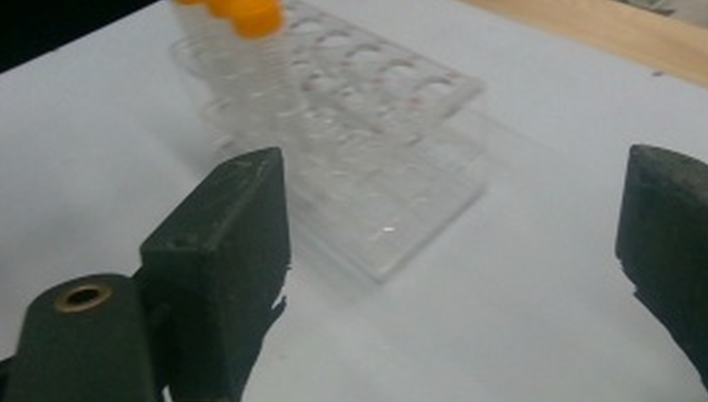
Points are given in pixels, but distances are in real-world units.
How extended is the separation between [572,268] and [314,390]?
129mm

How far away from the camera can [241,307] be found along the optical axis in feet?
0.261

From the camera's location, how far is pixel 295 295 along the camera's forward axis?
26.4 centimetres

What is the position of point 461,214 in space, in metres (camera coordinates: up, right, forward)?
(-0.007, 0.057, 0.278)

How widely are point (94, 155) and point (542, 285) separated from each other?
0.292m

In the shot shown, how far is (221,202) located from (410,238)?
0.194 meters

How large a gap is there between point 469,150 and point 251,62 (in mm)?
131

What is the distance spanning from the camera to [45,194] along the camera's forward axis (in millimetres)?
347

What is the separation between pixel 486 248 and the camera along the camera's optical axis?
0.853 ft

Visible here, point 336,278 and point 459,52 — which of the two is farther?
point 459,52

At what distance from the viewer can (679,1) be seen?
1584mm

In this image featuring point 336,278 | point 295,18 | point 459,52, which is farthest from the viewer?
point 459,52

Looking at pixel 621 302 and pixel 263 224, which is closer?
pixel 263 224

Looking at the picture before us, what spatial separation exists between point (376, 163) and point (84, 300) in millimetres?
150

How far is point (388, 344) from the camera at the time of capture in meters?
0.237

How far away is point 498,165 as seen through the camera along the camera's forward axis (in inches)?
11.64

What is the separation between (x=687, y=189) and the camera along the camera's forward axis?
0.077 metres

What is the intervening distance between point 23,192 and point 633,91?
1.261 ft

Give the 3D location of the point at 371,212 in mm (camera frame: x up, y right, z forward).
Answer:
(-5, 9, 268)

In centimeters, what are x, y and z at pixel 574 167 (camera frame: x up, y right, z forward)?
(1.8, 12.2, 28.3)

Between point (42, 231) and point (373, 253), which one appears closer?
point (373, 253)

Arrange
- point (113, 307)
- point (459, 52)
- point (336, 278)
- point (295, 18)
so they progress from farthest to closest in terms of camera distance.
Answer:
point (459, 52)
point (295, 18)
point (336, 278)
point (113, 307)

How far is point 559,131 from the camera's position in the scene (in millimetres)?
304
